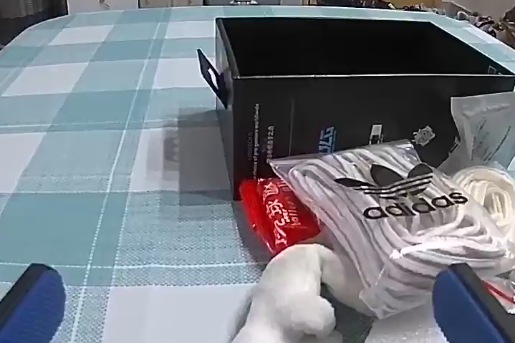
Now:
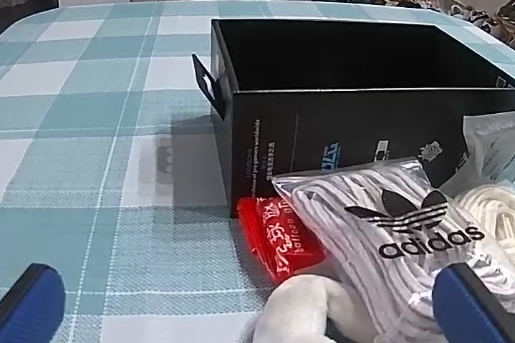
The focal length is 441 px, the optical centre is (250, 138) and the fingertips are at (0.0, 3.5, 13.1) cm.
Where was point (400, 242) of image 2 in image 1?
[385, 206]
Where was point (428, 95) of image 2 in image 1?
[419, 80]
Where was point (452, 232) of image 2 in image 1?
[436, 197]
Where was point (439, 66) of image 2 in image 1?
[431, 55]
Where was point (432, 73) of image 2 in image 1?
[424, 61]
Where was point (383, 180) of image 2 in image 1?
[373, 156]
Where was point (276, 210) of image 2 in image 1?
[274, 188]
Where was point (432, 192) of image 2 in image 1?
[418, 165]
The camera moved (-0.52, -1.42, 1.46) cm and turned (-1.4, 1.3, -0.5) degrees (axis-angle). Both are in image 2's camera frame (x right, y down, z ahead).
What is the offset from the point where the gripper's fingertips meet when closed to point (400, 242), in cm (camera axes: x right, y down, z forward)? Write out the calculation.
Match in image 1: (385, 206)
Lens distortion: noticeable, but triangulation still works here
Without the rotation = (385, 206) rotated by (1.4, -1.3, 0.5) degrees = (373, 196)
Disparity in y = 196 − 242 = -46 px
Pixels from centre = 196 − 138 = 58 px
Depth = (focal length × move down − pixels from centre × move ahead) / disparity = (441 × (-1.42) − 58 × 1.46) / (-46) = (-626.22 − 84.68) / (-46) = -710.9 / (-46) = 15.5 cm
Right of the camera ≈ 5.6 cm
Down from the camera ≈ 3.9 cm
From the fingertips = (right, down, depth) − fingertips = (5.6, 3.9, 15.5) − (0.0, 3.5, 13.1) = (5.6, 0.4, 2.4) cm
Between the fingers? no
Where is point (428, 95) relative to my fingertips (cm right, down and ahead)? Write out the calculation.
Match in image 1: (419, 80)
Lens distortion: noticeable, but triangulation still works here
Without the rotation = (419, 80) rotated by (1.4, -1.3, 0.5) degrees = (409, 71)
Disparity in y = 71 − 95 = -24 px
Pixels from centre = 71 − 138 = -67 px
Depth = (focal length × move down − pixels from centre × move ahead) / disparity = (441 × (-1.42) − (-67) × 1.46) / (-24) = (-626.22 − (-97.82)) / (-24) = -528.4 / (-24) = 22.0 cm
Right of the camera ≈ 9.5 cm
Down from the camera ≈ -2.3 cm
From the fingertips = (right, down, depth) − fingertips = (9.5, -2.3, 22.0) − (0.0, 3.5, 13.1) = (9.5, -5.8, 8.9) cm
Between the fingers? no
